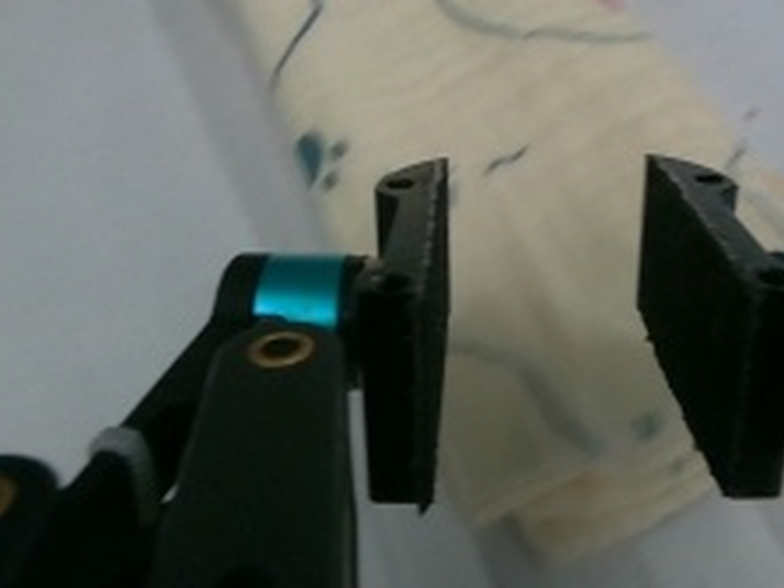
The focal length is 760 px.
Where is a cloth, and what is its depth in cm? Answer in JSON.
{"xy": [449, 47], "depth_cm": 16.6}
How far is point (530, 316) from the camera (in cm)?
11.4
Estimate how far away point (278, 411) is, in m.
0.060
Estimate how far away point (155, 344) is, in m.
0.145
